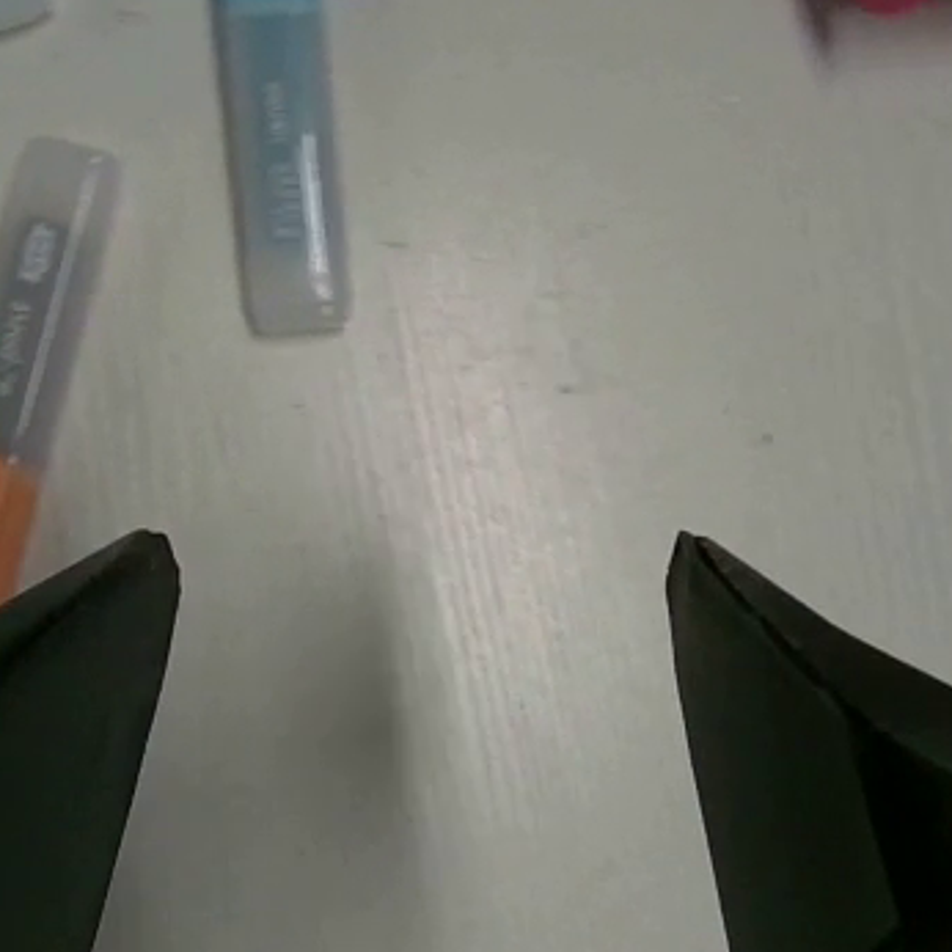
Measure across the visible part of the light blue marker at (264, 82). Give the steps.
True size: about 2.5 cm
Opposite edges: (223, 86), (329, 76)
Size in pixels = sqrt((329 - 223)^2 + (86 - 76)^2) = 106 px
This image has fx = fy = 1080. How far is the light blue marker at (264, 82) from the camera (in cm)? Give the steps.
Distance = focal length * true size / size in pixels = 1080 * 2.5 / 106 = 25.5 cm
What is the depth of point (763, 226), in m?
0.28
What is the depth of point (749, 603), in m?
0.12
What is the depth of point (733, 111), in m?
0.28
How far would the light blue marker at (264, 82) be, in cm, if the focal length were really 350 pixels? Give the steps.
Distance = focal length * true size / size in pixels = 350 * 2.5 / 106 = 8.3 cm
